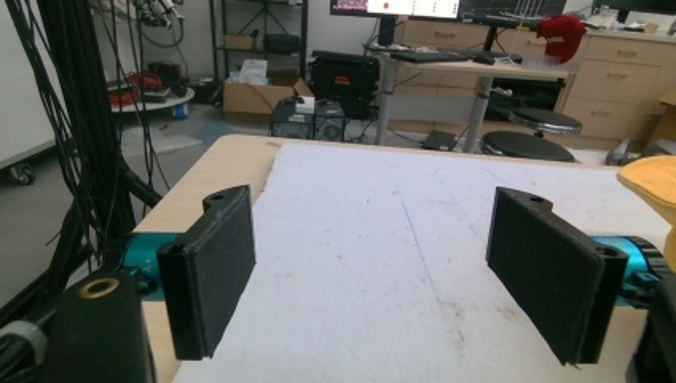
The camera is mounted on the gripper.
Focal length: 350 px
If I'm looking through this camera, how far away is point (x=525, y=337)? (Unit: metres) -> 0.197
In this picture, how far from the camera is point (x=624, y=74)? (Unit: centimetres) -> 255.4
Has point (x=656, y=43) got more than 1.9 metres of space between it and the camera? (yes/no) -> Yes
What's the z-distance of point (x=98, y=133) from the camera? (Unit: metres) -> 1.017
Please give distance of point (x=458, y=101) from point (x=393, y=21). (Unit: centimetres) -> 61.3
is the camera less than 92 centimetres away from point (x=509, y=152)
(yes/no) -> No
